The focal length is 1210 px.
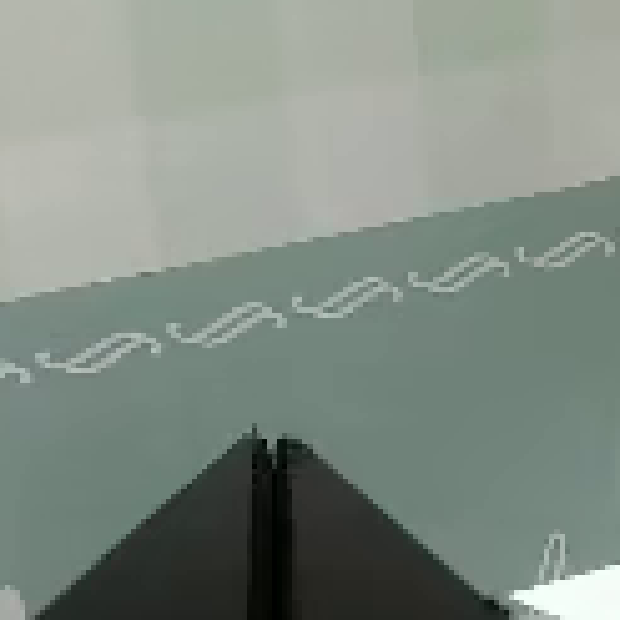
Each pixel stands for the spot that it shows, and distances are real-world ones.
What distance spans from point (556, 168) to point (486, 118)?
2.8 cm

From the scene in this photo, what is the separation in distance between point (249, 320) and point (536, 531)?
0.391 feet

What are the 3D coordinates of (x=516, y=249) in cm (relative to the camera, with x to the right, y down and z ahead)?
(6.1, -1.8, 35.7)

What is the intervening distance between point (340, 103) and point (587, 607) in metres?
0.183

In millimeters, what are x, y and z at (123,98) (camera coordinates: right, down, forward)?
(-48, -54, 308)

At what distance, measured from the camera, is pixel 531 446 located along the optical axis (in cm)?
37.2

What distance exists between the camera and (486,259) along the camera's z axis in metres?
0.355

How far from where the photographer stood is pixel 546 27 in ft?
1.138

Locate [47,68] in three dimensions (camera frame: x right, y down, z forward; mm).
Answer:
(-65, -60, 300)

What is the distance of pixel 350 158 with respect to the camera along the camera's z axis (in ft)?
1.094

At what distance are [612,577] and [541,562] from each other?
2.8cm

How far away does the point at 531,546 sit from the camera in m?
0.379

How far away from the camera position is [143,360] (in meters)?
0.324

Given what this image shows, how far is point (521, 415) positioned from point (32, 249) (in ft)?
0.511

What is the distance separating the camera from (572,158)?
14.10 inches

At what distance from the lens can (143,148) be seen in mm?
312

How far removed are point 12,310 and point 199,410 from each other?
0.191 feet

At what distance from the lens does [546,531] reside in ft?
1.248
